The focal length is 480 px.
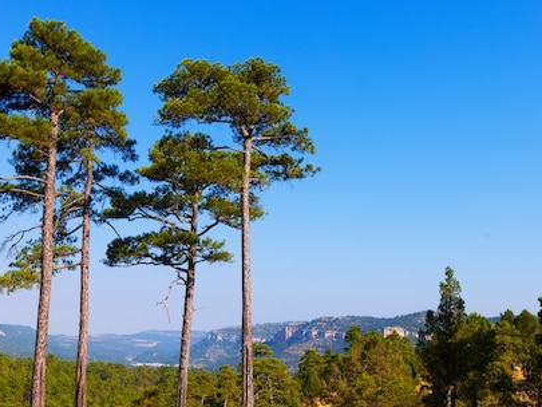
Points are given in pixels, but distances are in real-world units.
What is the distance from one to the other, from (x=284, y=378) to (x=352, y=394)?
70.3 feet

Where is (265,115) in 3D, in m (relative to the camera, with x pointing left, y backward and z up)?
(0.15, -17.22, 3.09)

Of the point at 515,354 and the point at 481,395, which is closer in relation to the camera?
the point at 481,395

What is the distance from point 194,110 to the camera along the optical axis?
16.5m

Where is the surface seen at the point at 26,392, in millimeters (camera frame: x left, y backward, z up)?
(36194, -75228, -28298)

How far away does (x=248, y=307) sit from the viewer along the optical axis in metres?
16.4

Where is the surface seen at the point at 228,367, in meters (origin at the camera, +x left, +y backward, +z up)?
(5.54, -64.25, -21.77)

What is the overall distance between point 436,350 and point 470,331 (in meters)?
2.29

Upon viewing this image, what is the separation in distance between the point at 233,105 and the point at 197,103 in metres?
1.20

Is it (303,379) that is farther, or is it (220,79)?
(303,379)

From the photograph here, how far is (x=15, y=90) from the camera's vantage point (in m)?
15.7

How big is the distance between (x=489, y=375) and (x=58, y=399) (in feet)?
203

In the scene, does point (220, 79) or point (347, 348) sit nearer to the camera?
point (220, 79)

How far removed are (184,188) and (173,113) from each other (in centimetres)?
325

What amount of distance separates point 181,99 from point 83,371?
34.0 feet

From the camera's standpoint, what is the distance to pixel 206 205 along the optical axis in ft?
61.9

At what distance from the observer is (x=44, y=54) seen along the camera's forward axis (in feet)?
52.9

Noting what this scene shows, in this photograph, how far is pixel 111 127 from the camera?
57.2 ft

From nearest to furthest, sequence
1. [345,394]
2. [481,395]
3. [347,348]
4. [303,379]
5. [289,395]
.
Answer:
[481,395], [345,394], [347,348], [289,395], [303,379]

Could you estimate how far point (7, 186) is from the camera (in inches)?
645

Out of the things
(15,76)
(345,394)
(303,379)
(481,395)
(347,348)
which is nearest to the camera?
(15,76)

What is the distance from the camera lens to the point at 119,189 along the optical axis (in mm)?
18774

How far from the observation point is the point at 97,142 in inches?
692
